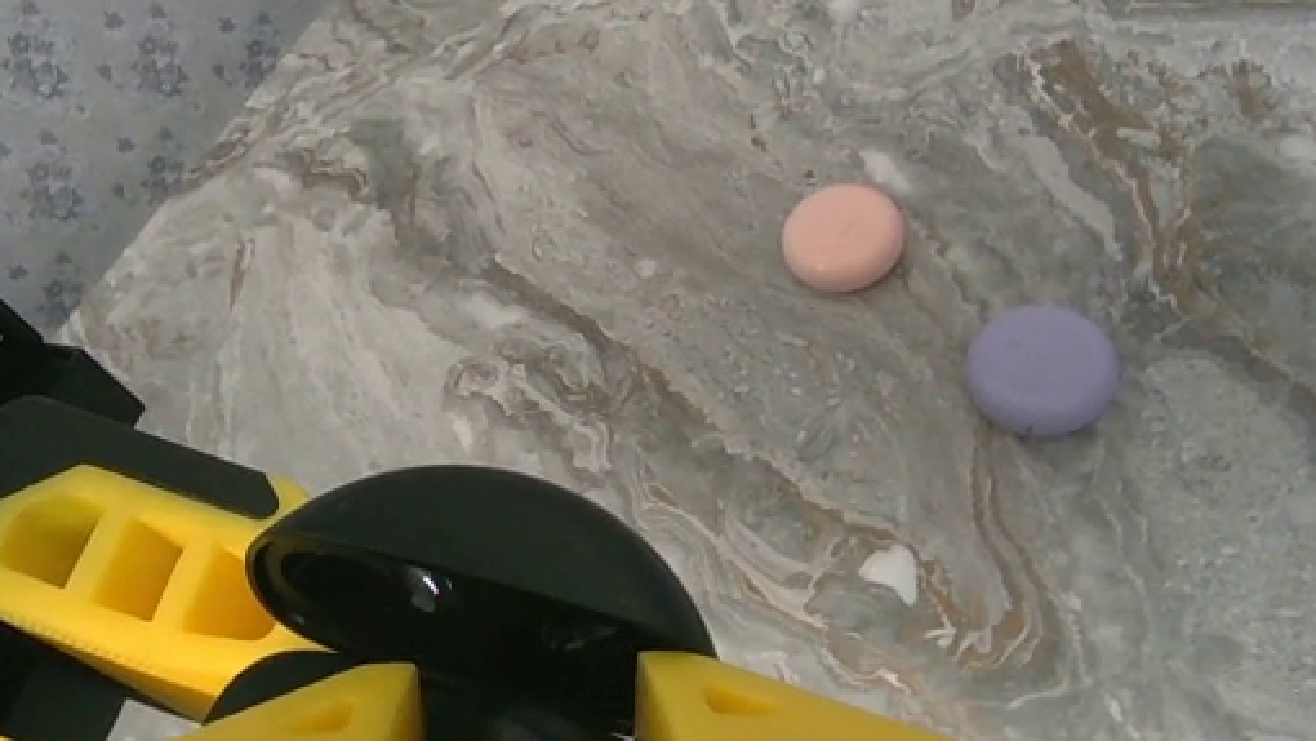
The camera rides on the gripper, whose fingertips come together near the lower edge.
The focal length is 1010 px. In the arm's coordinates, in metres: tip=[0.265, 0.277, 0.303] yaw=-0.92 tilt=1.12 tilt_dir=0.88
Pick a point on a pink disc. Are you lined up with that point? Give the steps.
Pink disc: pixel (842, 238)
Where the gripper would land if it went straight down: (528, 705)
Gap right in the image ≈ 0.027 m
Gap up in the image ≈ 0.246 m
Image right, in the arm's axes = (cos(yaw), sin(yaw)) = (cos(-0.92), sin(-0.92)) = (0.606, -0.796)
Image up, in the arm's axes = (-sin(yaw), cos(yaw)) = (0.796, 0.606)
Move = gap right * image right + gap up * image up = 0.027 * (0.606, -0.796) + 0.246 * (0.796, 0.606) = (0.212, 0.128) m
New position = tip + move = (0.265, 0.277) + (0.212, 0.128) = (0.477, 0.405) m
Distance to move = sqrt(0.212^2 + 0.128^2) = 0.248 m
Lined up (within 0.02 m)? 0.248 >= 0.02, so no
